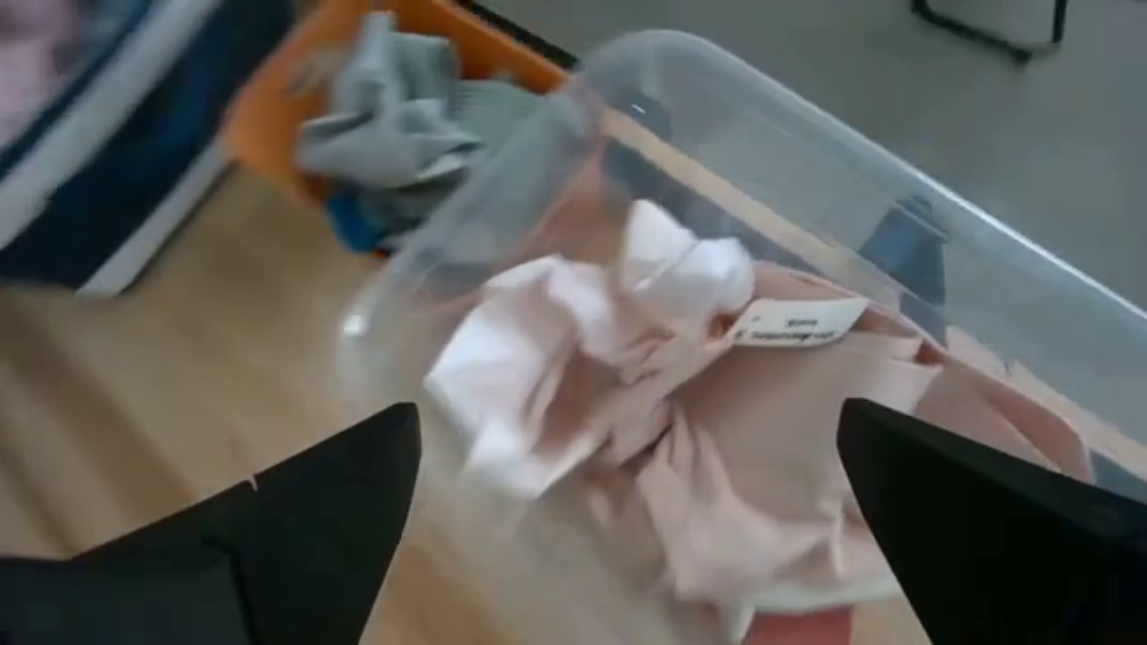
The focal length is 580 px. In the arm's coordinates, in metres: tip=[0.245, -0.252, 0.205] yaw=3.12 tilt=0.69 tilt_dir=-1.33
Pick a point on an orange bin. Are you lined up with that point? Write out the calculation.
Orange bin: at (273, 108)
Going straight down, the gripper lands at: (687, 478)
Error right in the picture ~ -0.238 m
Error up in the picture ~ 0.217 m
Picture right, in the arm's axes = (cos(yaw), sin(yaw)) = (cos(3.12), sin(3.12)) = (-1.000, 0.022)
Picture up, in the arm's axes = (-sin(yaw), cos(yaw)) = (-0.022, -1.000)
Move = error right * picture right + error up * picture up = -0.238 * (-1.000, 0.022) + 0.217 * (-0.022, -1.000) = (0.233, -0.222) m
Target = tip + move = (0.245, -0.252) + (0.233, -0.222) = (0.478, -0.474) m
Distance to move = sqrt(0.233**2 + (-0.222)**2) = 0.322 m
Lined up (within 0.02 m)? 0.322 >= 0.02, so no
